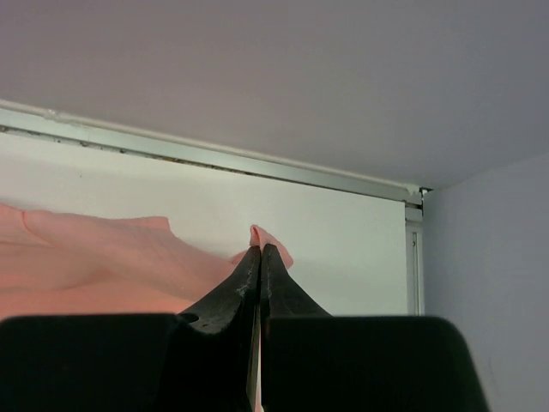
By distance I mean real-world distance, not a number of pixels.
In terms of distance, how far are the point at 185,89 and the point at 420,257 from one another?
42.9 centimetres

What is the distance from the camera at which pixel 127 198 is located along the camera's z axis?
1.308ft

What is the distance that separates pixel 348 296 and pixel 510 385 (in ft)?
0.688

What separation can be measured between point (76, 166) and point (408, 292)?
0.482 metres

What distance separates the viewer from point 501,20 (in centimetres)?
22.4

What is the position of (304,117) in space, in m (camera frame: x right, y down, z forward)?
(0.030, -0.100, 0.370)

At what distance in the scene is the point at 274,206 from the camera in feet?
1.510

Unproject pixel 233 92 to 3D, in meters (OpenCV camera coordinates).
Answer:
(-0.042, -0.115, 0.335)

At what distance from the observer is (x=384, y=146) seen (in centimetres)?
42.2

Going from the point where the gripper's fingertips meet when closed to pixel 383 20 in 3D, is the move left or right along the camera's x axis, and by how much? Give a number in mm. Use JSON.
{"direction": "right", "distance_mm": 79}

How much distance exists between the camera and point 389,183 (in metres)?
0.539

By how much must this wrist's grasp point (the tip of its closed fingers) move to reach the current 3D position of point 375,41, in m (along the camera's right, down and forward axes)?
(0.080, -0.145, 0.104)

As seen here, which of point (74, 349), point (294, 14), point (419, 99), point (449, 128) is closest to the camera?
point (74, 349)

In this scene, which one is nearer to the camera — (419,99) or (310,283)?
(419,99)

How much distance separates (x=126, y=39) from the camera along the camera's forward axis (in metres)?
0.273

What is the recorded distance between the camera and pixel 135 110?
0.385m

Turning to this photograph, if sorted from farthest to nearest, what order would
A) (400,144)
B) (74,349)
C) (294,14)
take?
(400,144)
(294,14)
(74,349)

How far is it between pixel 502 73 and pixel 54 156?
1.495 ft

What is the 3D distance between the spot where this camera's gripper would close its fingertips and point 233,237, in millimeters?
287

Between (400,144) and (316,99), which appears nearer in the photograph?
(316,99)

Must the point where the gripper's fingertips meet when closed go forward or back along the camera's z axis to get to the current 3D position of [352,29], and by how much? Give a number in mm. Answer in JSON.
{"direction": "forward", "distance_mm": 95}

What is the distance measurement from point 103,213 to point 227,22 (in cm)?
25.6

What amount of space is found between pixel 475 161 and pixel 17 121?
566 millimetres

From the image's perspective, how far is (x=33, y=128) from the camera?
0.392 meters

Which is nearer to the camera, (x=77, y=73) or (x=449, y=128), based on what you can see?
(x=77, y=73)

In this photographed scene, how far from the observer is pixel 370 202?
515 millimetres

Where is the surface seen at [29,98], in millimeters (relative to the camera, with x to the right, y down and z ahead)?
(-279, -125, 379)
